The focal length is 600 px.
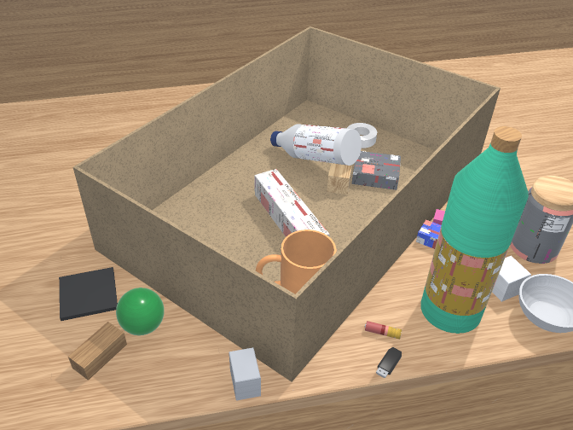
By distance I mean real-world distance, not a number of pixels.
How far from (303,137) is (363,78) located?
0.702 ft

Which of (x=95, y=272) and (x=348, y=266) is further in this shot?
(x=95, y=272)

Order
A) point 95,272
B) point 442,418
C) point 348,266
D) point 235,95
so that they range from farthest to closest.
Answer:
1. point 442,418
2. point 235,95
3. point 95,272
4. point 348,266

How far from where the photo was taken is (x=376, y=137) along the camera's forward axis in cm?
121.7

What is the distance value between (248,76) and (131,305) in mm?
506

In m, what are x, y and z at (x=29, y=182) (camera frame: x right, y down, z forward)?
(-0.479, -0.061, 1.091)

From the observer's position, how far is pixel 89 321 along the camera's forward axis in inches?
33.74

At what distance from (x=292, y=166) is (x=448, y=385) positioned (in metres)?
0.81

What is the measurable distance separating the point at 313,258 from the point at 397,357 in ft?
0.62

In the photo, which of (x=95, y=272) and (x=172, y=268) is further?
(x=95, y=272)

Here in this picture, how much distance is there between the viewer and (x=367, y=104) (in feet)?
4.03

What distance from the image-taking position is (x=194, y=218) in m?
1.02

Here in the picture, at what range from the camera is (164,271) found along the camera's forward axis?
85.1 centimetres

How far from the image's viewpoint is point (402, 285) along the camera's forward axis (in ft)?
3.04

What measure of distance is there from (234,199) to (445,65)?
703 mm

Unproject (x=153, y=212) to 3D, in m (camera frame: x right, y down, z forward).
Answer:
(-0.177, -0.003, 0.782)

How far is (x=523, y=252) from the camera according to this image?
960 mm

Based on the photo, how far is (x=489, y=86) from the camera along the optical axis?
1050mm

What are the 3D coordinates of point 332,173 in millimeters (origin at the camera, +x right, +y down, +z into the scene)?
(81, -74, 1065)

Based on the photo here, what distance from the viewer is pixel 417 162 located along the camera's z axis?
1.16 m

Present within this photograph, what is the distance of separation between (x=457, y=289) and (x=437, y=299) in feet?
0.14

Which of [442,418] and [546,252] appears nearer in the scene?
[546,252]

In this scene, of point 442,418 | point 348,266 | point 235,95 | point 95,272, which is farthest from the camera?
point 442,418
